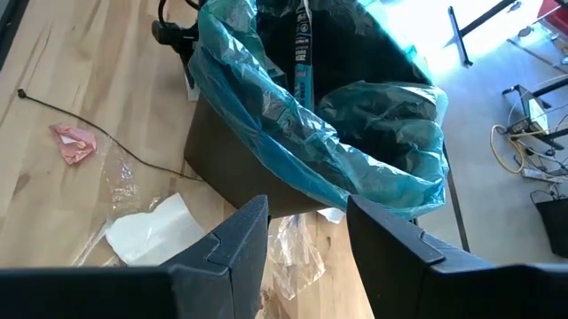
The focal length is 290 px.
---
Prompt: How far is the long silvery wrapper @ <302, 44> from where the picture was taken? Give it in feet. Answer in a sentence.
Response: The range from the camera to the long silvery wrapper @ <302, 44> is 0.9 feet.

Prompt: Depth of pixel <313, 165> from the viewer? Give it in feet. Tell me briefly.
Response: Pixel <313, 165> appears at a camera distance of 0.8 feet.

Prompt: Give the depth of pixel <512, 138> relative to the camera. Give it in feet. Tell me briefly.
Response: The camera sees pixel <512, 138> at a depth of 9.0 feet.

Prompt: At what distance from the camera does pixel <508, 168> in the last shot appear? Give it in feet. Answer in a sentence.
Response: From where the picture was taken, pixel <508, 168> in the last shot is about 8.4 feet away.

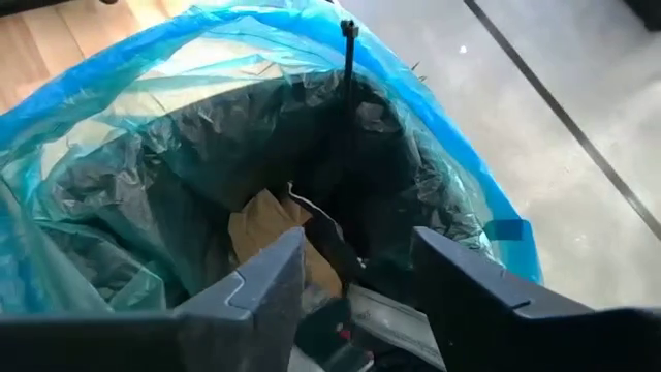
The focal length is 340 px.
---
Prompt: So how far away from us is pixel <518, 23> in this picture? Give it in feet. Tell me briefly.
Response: Looking through the camera, pixel <518, 23> is about 6.5 feet away.

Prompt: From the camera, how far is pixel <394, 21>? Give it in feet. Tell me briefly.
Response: Looking through the camera, pixel <394, 21> is about 5.7 feet away.

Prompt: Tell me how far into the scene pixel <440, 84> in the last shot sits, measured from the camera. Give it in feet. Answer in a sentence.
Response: The estimated depth of pixel <440, 84> in the last shot from the camera is 5.5 feet.

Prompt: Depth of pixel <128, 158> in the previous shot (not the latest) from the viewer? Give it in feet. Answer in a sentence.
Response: Relative to the camera, pixel <128, 158> in the previous shot (not the latest) sits at a depth of 1.4 feet.

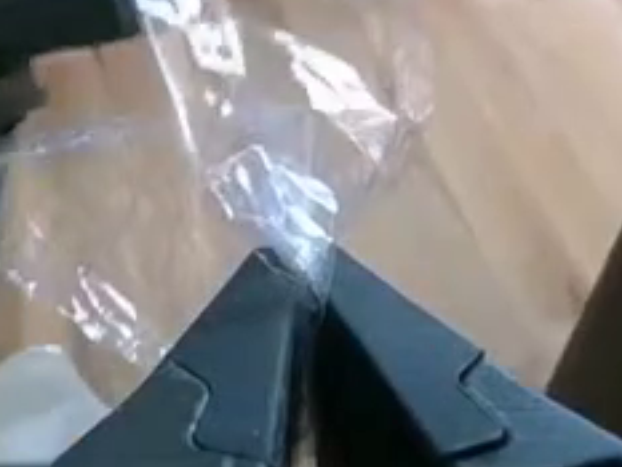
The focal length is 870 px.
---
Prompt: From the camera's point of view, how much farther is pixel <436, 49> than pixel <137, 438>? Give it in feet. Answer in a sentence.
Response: The depth gap between pixel <137, 438> and the farther pixel <436, 49> is 1.6 feet.

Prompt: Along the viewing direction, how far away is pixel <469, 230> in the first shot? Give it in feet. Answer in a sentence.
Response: Pixel <469, 230> in the first shot sits 6.7 feet from the camera.

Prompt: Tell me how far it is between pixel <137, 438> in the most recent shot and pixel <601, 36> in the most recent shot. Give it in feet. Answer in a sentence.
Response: In the real scene, pixel <137, 438> in the most recent shot and pixel <601, 36> in the most recent shot are separated by 1.8 feet, point to point.

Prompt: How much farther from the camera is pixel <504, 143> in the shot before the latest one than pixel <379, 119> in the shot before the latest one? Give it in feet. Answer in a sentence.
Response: The distance from the camera to pixel <504, 143> in the shot before the latest one minus the distance to pixel <379, 119> in the shot before the latest one comes out to 4.8 feet.

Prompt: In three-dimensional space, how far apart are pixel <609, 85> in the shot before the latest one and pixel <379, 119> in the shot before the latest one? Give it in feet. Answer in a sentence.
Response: Pixel <609, 85> in the shot before the latest one and pixel <379, 119> in the shot before the latest one sit about 8.3 feet from each other.

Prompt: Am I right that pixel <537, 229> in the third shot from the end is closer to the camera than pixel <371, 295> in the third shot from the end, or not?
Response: no

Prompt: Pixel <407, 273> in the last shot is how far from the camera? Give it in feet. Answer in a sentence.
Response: The distance from the camera to pixel <407, 273> in the last shot is 1.5 feet.

